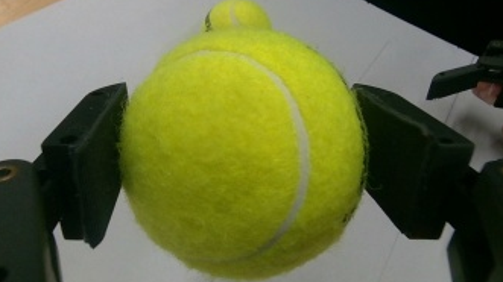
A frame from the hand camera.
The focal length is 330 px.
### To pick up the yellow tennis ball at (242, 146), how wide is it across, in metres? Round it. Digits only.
0.07

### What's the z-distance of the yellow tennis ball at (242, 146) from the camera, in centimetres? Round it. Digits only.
8

